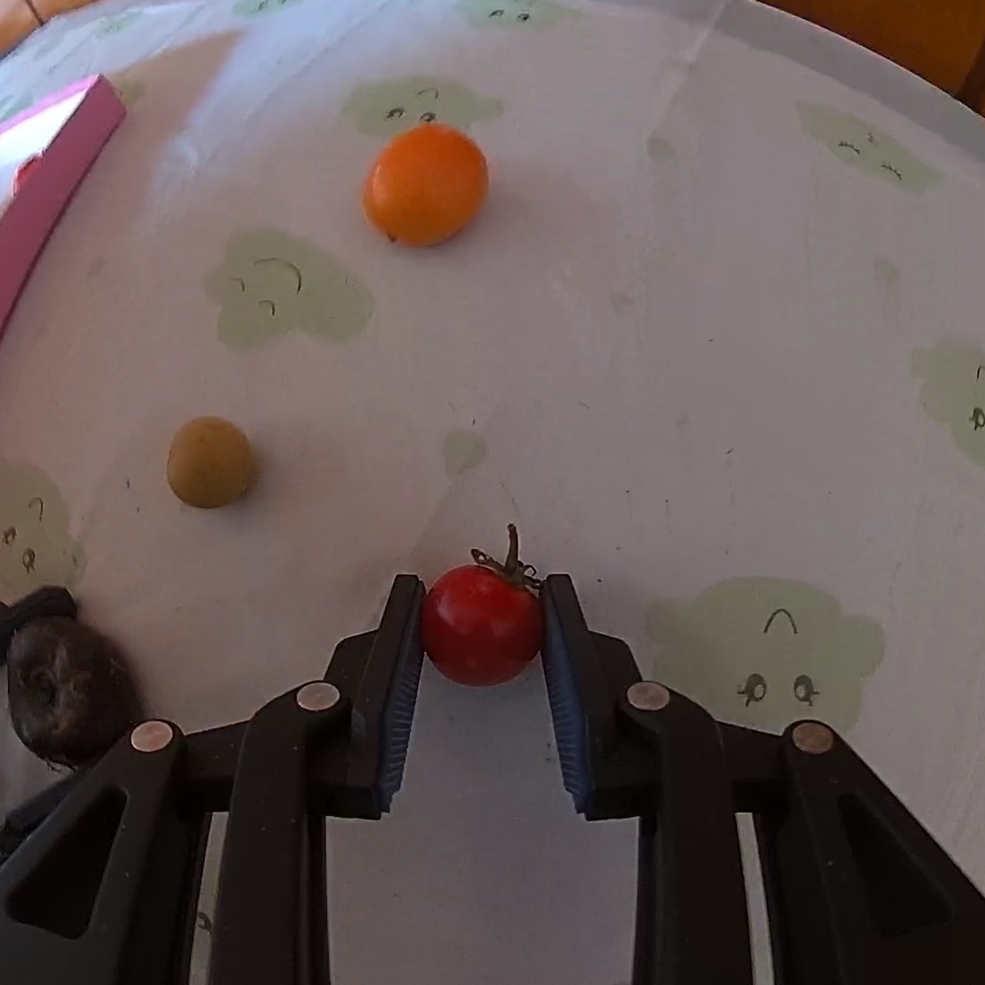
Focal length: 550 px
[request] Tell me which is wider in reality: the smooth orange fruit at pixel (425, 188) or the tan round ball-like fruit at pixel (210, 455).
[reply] the smooth orange fruit
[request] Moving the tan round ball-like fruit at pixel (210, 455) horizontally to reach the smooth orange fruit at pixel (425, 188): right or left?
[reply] right
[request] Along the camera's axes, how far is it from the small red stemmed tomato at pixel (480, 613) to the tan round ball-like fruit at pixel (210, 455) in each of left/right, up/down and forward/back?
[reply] left: 0.067 m; up: 0.031 m; forward: 0.021 m
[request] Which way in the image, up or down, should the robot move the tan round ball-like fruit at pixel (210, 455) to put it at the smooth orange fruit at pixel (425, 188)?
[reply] up
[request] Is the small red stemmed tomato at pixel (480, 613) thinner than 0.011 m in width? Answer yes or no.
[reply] no
